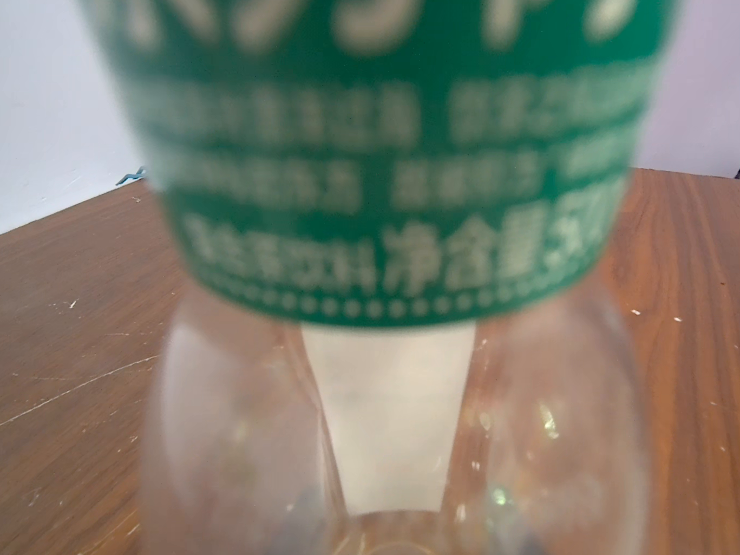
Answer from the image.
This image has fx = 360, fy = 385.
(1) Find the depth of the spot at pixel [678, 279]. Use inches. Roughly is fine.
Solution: 10 inches
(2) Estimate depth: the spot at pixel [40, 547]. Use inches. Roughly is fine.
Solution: 6 inches
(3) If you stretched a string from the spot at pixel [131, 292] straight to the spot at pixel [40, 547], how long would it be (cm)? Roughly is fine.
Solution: 18 centimeters
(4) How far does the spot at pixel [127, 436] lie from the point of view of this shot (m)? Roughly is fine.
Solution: 0.20 meters
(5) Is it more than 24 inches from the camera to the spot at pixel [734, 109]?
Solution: No
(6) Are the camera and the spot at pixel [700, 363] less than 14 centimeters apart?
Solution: No
